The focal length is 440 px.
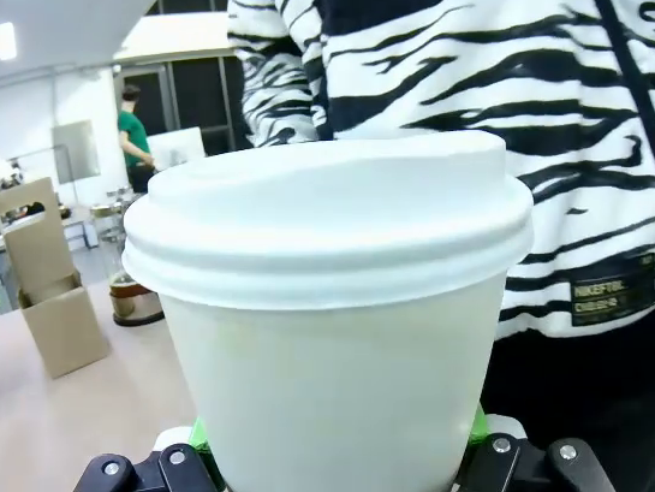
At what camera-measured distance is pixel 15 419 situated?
0.345 metres

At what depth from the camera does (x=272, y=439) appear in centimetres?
7.9

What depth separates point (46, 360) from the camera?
1.380 ft

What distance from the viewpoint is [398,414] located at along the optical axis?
0.077 meters

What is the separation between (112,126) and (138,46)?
1.214 meters

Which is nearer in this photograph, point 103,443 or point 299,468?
point 299,468

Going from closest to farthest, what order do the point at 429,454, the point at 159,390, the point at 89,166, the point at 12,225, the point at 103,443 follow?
the point at 429,454, the point at 103,443, the point at 159,390, the point at 12,225, the point at 89,166

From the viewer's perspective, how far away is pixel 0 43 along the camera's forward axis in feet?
10.422

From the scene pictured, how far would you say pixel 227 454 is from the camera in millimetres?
89

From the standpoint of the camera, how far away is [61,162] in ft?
17.162

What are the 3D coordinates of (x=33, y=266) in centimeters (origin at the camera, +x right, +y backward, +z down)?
(-37.8, -47.5, 2.1)

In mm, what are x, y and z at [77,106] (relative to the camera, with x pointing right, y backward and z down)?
(-3464, -5226, -2004)

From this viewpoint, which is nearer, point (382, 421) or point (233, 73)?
point (382, 421)

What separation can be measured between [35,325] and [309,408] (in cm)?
46.9

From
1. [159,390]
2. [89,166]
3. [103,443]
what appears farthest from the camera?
[89,166]

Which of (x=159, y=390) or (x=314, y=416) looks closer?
(x=314, y=416)

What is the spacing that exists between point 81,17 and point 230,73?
3.109 metres

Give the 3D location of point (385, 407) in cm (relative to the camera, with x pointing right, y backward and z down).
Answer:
(1.1, -7.5, 2.9)

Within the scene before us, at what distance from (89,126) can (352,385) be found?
6.505 m

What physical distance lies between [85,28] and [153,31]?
63.46 inches

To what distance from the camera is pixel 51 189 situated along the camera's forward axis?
1.587 ft

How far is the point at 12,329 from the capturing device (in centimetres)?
58.7

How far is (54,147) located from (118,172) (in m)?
1.036
